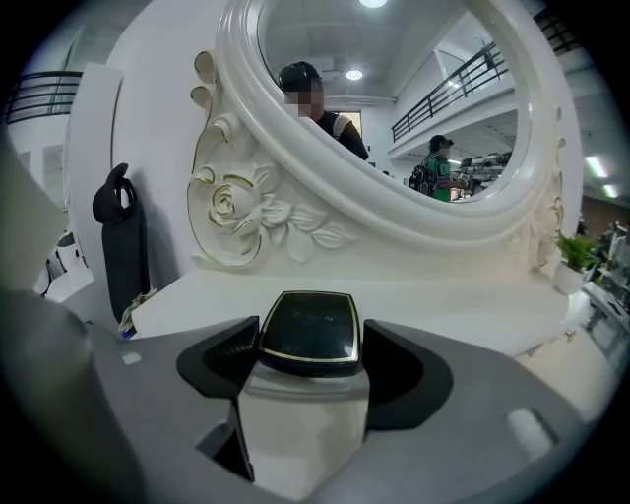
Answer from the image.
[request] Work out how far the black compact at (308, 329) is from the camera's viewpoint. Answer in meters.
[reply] 0.100 m
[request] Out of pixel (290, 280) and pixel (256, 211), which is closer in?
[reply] pixel (256, 211)
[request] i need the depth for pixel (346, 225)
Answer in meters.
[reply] 0.150 m
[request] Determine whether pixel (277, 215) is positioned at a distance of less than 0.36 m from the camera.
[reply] yes
